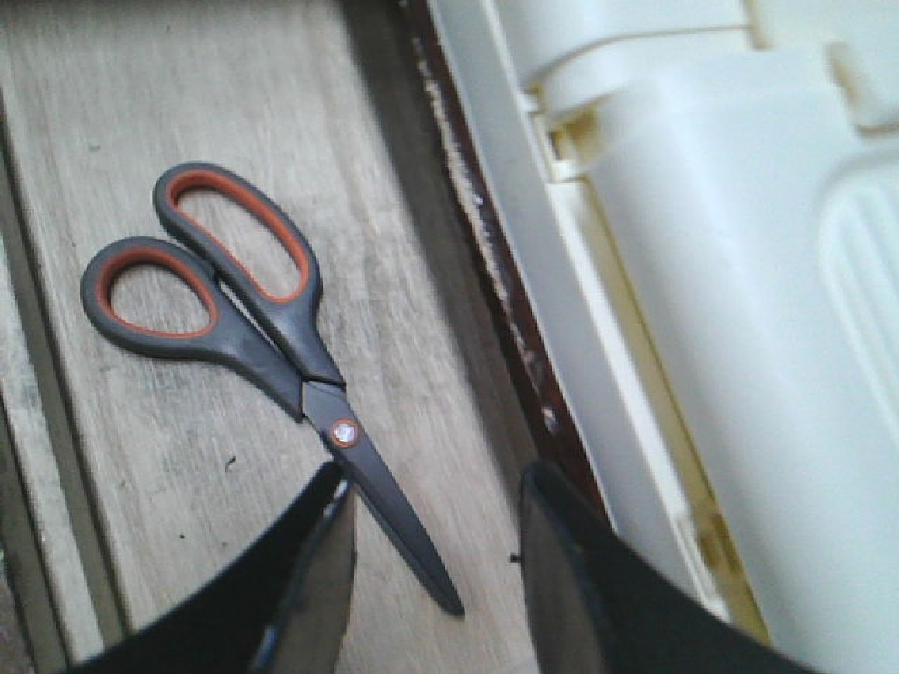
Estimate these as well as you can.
**Question:** Would it be incorrect to say the scissors @ (x=259, y=330) sits farther from the lens than the white plastic moulding @ (x=729, y=280)?
**Answer:** No.

**Question:** Suppose the white plastic moulding @ (x=729, y=280) and the scissors @ (x=259, y=330) were shifted, keeping their distances from the camera, so it looked straight through both. Which would be in front, the white plastic moulding @ (x=729, y=280) or the scissors @ (x=259, y=330)?
**Answer:** The white plastic moulding.

**Question:** To slide the scissors @ (x=259, y=330) away from the centre of the photo, which side of it should I push, left or right?
**Answer:** Right.

**Question:** To shift a digital zoom from framing the scissors @ (x=259, y=330) to framing the white plastic moulding @ (x=729, y=280), which horizontal direction must the view pan in the image, left or right?
**Answer:** Right.

**Question:** Hand placement for shoving the white plastic moulding @ (x=729, y=280) away from the gripper: left or right side of it, from the camera's view?
**Answer:** Left.

